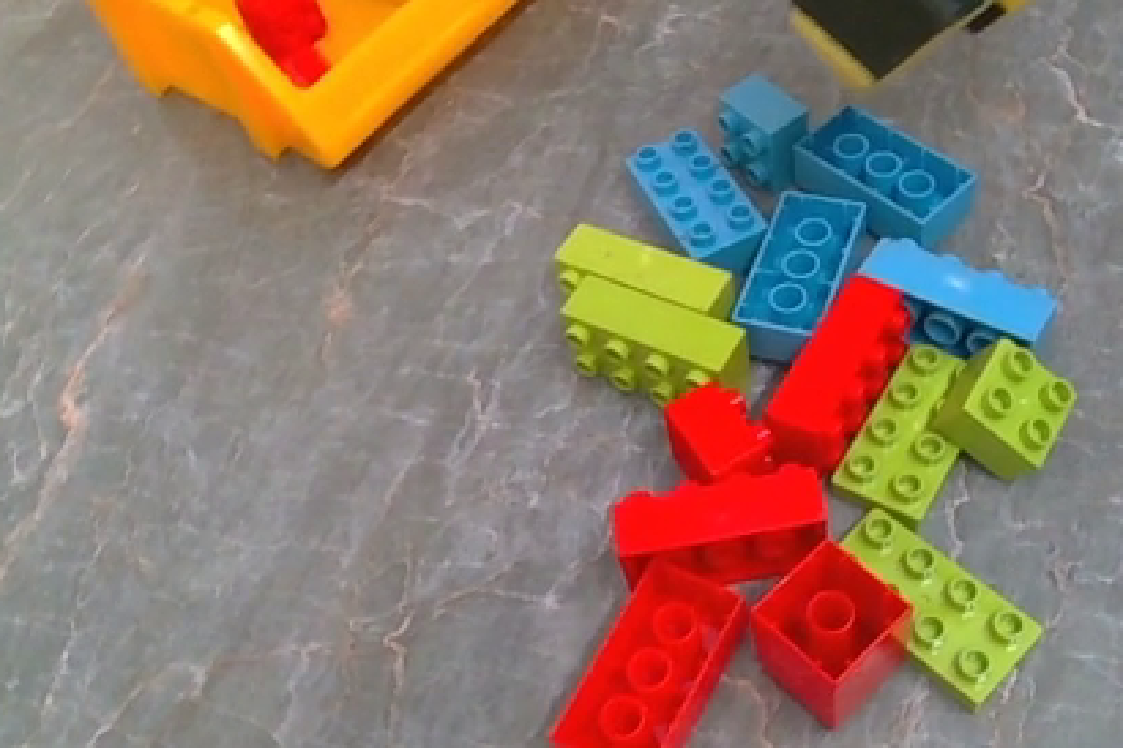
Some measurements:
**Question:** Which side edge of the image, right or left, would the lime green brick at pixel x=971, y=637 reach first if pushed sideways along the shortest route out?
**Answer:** Right

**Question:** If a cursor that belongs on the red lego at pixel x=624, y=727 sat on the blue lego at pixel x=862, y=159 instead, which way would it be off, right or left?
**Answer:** Right

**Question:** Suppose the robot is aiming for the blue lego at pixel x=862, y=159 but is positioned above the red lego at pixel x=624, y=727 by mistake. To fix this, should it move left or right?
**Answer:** Right

